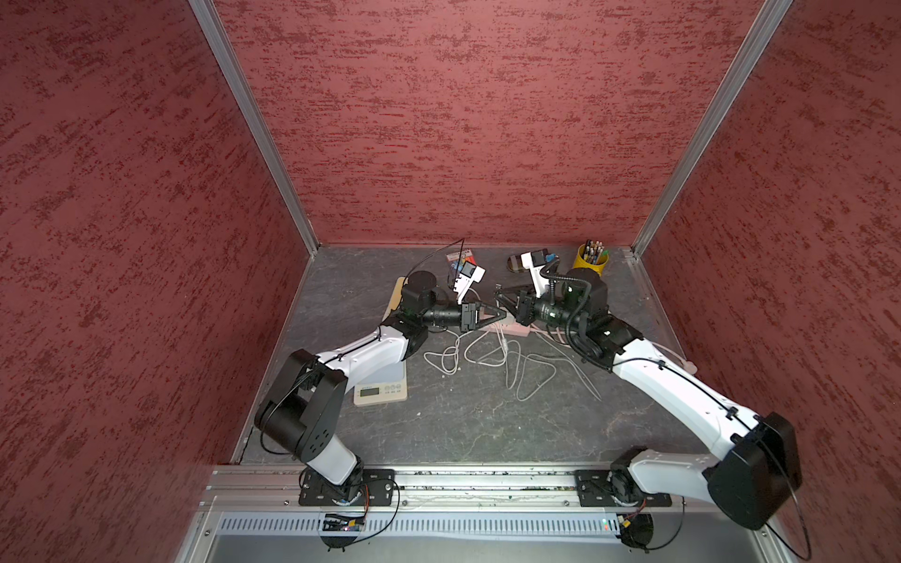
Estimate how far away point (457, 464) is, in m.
0.800
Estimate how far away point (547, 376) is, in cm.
92.9
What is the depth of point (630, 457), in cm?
66.6
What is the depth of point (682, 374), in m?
0.496
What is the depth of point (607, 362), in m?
0.566
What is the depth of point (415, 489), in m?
0.769
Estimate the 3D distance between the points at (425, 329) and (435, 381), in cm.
29.4
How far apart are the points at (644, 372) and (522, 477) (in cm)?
42.6
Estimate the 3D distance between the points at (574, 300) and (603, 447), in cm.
45.7
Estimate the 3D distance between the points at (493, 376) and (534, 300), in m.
0.353
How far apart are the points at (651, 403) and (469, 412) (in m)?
0.475
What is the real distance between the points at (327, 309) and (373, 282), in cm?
16.6
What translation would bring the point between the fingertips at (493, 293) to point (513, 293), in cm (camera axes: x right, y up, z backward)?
3.4, 0.2, 4.8
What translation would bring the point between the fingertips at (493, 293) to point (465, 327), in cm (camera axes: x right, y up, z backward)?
-6.3, -6.8, 4.3
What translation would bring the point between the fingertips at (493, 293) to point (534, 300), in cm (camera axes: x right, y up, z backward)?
7.1, -1.1, 7.5
